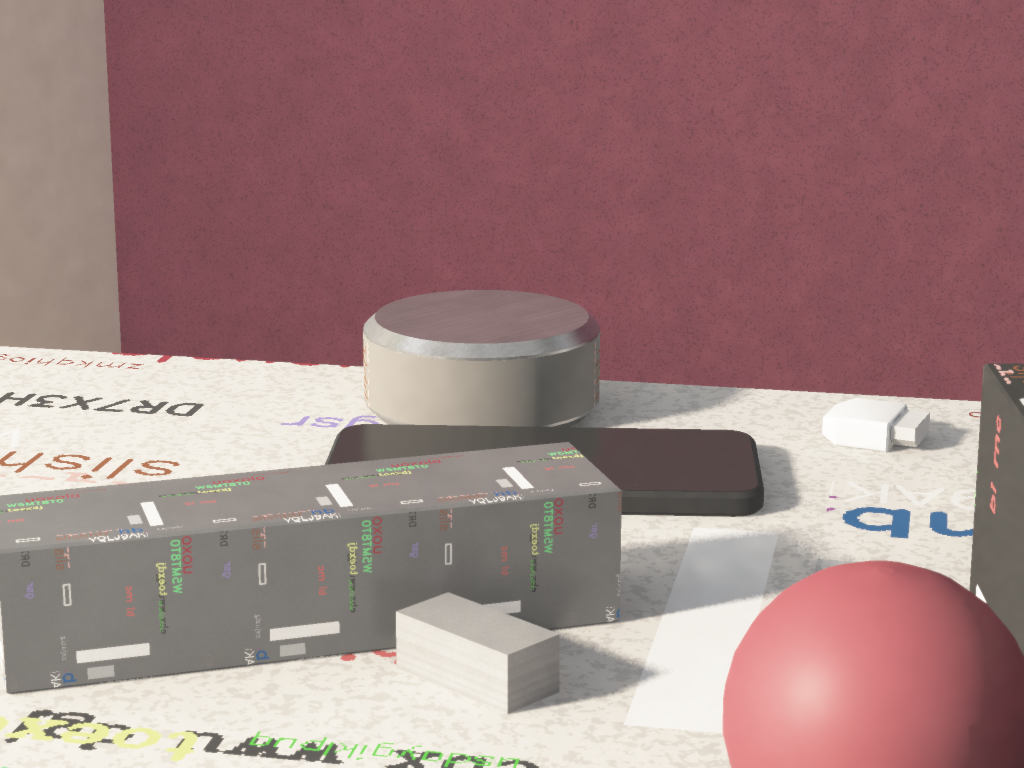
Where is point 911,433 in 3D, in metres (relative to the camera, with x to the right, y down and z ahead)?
(0.136, 0.017, 0.758)

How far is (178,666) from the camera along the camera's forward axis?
58.0 centimetres

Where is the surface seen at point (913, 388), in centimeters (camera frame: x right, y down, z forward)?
(57.2, 0.6, 317.5)

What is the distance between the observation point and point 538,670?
56.3 centimetres

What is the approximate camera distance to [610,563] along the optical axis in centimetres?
60.9

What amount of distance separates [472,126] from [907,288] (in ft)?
2.40

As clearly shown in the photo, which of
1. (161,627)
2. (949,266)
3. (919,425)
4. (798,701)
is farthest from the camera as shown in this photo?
(949,266)

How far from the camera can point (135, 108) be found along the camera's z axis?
147.90 inches

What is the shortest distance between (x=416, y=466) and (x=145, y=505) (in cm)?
7.8

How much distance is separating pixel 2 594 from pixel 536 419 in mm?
254

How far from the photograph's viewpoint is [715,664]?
587 mm

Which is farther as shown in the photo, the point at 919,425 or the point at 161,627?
the point at 919,425

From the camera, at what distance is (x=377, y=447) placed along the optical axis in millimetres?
739

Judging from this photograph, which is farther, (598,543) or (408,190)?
(408,190)

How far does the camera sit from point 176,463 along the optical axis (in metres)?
0.75

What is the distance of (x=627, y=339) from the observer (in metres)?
3.39

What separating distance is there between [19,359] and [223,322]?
2.92 m
